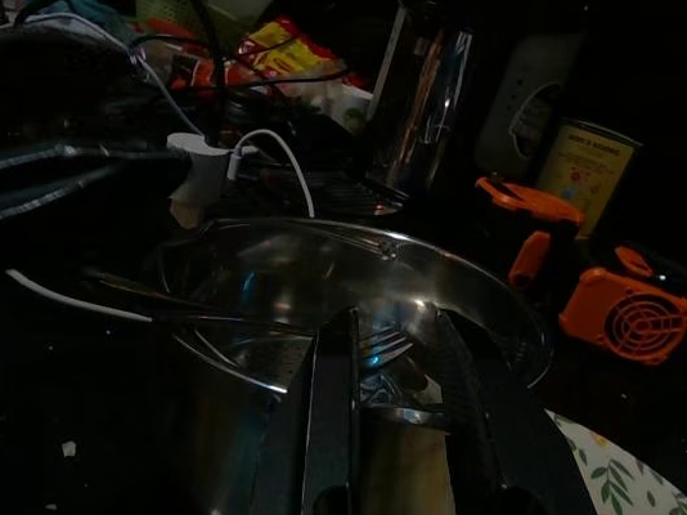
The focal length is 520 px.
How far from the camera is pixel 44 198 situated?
0.100 m

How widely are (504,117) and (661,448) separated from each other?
26.4 cm

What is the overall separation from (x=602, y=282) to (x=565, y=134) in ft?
0.549

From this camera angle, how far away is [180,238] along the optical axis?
0.197 m

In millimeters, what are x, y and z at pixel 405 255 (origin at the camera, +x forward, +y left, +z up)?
(233, -28, 1)

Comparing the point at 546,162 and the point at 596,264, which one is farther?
the point at 546,162

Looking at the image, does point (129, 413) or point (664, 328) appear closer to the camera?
point (129, 413)

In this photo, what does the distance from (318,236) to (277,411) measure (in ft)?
0.519

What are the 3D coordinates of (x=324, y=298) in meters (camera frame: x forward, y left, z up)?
(0.228, 0.008, -0.017)

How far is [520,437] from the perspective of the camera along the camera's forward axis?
2.86 inches

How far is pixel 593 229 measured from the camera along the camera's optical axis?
0.473 meters

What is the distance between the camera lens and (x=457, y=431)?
8.6cm

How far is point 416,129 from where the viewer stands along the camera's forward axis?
43.8cm

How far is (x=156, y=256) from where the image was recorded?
186mm

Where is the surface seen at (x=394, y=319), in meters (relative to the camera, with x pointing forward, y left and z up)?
(0.222, -0.022, -0.026)

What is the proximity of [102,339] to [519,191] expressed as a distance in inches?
12.71

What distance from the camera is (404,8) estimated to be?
414mm

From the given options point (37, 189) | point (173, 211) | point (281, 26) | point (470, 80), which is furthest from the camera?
point (281, 26)

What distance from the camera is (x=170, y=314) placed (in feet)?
0.471

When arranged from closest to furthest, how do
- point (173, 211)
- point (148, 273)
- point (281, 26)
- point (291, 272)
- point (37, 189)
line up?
point (37, 189) < point (148, 273) < point (291, 272) < point (173, 211) < point (281, 26)

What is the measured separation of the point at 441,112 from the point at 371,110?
91mm

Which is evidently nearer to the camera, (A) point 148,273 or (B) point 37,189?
(B) point 37,189

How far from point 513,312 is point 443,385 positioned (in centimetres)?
10.7
